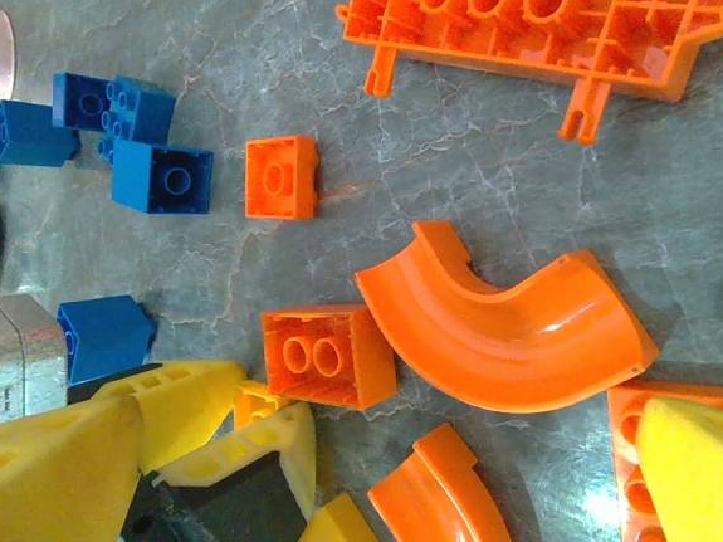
Q: Which half of the photo, left or right, would you crop off to keep the part of the long orange plate at 536,14?
A: left
Q: If a hand at the photo's centre retreats from the long orange plate at 536,14, does it go left or right?
A: left
Q: Where would you grab the big orange arch at 498,330, its right or left side, to pull it in toward the middle of the image?
A: left
Q: Scanning sideways across the image, starting from which edge, right or left, would the big orange arch at 498,330 turn up later?
A: left
